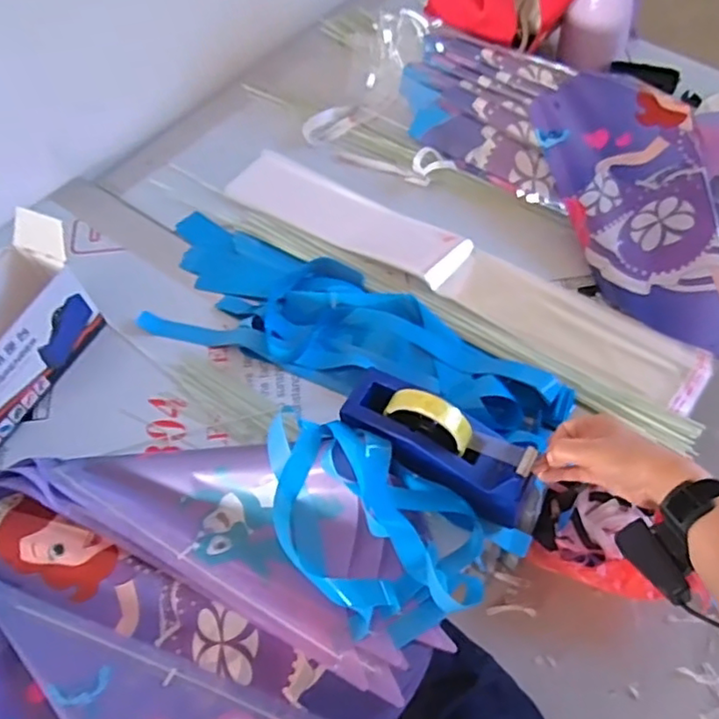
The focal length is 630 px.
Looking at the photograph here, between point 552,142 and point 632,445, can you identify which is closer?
point 632,445

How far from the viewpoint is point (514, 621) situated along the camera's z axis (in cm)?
99.2

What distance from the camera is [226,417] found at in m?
0.756

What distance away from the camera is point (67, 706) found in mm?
572

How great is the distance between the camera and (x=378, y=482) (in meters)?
0.595

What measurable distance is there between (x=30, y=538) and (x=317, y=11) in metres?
1.131

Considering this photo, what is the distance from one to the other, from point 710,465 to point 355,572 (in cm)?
88.9

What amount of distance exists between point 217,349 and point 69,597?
322 millimetres

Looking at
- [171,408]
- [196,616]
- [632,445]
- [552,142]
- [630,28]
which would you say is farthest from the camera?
[630,28]

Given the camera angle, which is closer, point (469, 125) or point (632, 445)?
point (632, 445)

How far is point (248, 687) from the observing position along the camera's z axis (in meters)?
0.576

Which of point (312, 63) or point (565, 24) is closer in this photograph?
point (565, 24)

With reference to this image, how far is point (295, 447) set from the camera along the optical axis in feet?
2.049

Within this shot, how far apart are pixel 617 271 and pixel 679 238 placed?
0.094 metres

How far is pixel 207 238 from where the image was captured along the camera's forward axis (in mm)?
933

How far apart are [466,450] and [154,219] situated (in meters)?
0.604

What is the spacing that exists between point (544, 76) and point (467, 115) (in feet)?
0.402

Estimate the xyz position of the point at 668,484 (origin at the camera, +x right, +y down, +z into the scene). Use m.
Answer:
(0.248, 0.099, 0.467)

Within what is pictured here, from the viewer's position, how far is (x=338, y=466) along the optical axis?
1.971 ft

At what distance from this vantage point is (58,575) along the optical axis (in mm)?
659

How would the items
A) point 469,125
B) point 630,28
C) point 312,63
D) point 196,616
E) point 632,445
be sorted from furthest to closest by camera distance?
point 312,63 > point 630,28 > point 469,125 > point 196,616 > point 632,445

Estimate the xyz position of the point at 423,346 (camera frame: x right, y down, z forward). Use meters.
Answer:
(0.079, -0.013, 0.759)

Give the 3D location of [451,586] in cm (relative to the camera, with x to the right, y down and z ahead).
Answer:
(9.2, 22.8, 60.0)
